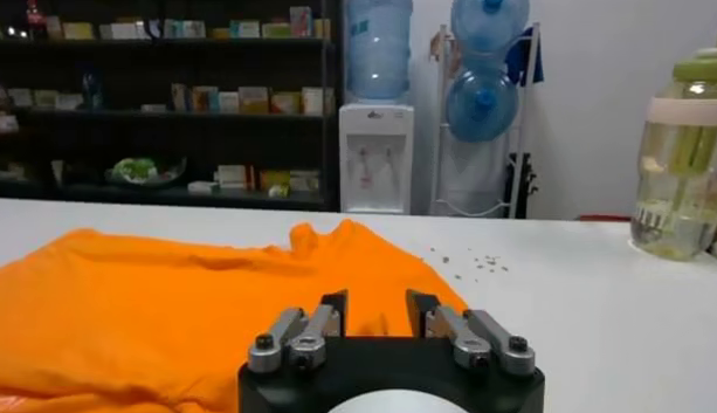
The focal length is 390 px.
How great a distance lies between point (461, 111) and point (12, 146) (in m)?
2.408

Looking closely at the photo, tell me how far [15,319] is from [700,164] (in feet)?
2.354

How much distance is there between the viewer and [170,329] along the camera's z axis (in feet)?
1.133

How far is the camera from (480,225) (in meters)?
0.578

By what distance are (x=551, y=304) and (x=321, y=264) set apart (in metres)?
0.248

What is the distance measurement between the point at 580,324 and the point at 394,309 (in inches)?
6.68

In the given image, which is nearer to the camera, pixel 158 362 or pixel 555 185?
pixel 158 362

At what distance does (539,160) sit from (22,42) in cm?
243.5

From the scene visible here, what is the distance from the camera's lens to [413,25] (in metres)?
1.700

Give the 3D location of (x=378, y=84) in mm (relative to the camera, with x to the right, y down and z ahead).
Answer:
(79, -482, 1541)

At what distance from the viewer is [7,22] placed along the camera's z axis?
75.20 inches

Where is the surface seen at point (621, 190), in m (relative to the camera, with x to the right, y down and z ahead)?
(1.223, -0.076, 1.782)

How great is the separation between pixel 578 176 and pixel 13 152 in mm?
2975

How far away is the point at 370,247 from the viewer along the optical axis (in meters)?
0.489

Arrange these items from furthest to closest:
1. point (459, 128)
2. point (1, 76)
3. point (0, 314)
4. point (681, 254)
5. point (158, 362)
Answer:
point (1, 76), point (459, 128), point (681, 254), point (0, 314), point (158, 362)

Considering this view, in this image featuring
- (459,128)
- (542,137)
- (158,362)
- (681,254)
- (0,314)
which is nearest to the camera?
(158,362)

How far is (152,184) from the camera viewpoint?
187.1cm

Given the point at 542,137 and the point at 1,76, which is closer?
the point at 542,137

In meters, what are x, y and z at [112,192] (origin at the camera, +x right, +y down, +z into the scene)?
(-1.190, -0.068, 1.869)

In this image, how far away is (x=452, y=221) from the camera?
0.595 m

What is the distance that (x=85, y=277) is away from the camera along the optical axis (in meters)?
0.434

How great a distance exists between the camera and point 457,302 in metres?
0.375

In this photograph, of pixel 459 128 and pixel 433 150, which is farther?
pixel 433 150
